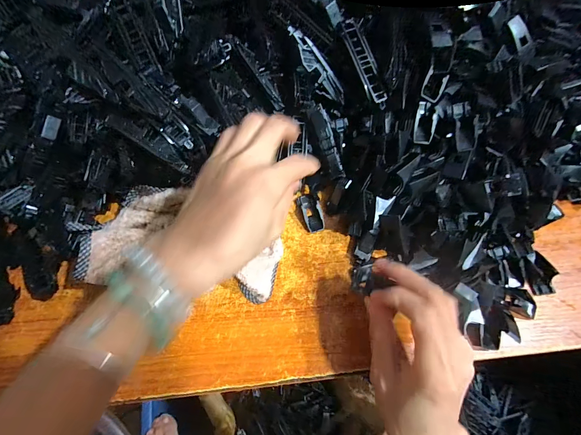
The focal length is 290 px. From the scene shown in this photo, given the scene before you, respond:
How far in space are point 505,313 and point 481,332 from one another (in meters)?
0.031

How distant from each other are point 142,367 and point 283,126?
0.226 meters

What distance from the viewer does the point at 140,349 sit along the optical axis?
17.7cm

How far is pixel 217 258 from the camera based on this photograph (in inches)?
7.05

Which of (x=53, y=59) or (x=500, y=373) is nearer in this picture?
(x=53, y=59)

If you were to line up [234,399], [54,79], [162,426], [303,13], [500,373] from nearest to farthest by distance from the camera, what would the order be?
[54,79] < [303,13] < [162,426] < [234,399] < [500,373]

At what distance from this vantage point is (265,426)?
0.573 meters

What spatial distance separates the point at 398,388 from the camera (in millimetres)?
188

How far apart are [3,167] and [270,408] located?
584mm

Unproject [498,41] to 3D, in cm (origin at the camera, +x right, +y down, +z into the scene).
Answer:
(19.1, -16.2, 26.8)

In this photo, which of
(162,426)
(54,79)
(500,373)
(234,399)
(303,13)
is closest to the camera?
(54,79)

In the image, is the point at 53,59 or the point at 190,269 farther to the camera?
the point at 53,59

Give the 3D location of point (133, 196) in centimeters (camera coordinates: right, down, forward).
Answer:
(-15.2, -2.0, 28.1)

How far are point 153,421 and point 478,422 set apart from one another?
667 mm

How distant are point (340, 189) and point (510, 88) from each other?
0.564 feet

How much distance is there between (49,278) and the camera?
0.250 metres

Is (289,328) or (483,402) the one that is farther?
(483,402)

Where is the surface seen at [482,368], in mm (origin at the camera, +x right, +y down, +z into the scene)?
(454, 358, 689)

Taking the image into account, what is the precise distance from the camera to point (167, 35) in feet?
0.846

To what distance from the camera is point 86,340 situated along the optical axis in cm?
16.2

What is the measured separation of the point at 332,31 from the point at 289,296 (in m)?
0.247

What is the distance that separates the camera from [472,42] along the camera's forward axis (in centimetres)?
26.3

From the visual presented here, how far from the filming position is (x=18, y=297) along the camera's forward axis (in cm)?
25.8
